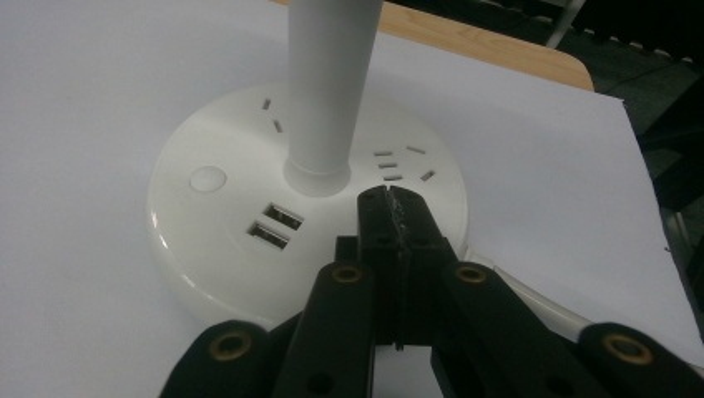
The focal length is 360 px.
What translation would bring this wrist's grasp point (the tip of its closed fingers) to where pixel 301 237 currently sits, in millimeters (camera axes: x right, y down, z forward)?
(-25, 6, 4)

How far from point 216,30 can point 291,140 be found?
0.163m

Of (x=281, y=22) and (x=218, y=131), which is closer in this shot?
(x=218, y=131)

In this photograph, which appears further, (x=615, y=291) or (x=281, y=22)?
(x=281, y=22)

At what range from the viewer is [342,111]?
104 mm

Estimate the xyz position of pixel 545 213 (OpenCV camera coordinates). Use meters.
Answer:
(0.098, 0.007, 0.181)

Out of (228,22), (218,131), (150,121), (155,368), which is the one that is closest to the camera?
(155,368)

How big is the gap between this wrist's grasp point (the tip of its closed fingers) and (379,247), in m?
0.035

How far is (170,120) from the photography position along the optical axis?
0.181 m

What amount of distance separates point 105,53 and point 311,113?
0.174 m

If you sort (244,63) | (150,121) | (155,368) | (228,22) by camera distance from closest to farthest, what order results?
(155,368) < (150,121) < (244,63) < (228,22)

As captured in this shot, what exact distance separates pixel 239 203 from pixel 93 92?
5.06 inches

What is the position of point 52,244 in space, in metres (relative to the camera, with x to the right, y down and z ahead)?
(-0.112, 0.017, 0.134)

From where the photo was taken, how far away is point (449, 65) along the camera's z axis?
25.3 cm

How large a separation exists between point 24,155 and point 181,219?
3.95 inches

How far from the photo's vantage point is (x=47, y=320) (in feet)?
0.388

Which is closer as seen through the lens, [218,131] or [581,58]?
[218,131]

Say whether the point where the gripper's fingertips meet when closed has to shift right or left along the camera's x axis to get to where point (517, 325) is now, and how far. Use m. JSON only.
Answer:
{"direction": "right", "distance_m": 0.018}

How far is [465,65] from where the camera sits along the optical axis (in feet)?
0.840

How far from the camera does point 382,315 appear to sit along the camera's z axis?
3.02 inches

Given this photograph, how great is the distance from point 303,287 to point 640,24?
2479 mm

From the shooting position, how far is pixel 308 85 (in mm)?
98

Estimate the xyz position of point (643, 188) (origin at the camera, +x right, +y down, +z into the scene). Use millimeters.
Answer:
(165, -6, 203)

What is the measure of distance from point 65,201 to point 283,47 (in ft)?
0.501

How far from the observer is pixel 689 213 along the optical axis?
1.211m

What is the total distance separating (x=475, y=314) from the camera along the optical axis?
0.061m

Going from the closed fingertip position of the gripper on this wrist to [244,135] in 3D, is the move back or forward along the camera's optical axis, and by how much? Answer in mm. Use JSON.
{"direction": "forward", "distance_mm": 28}
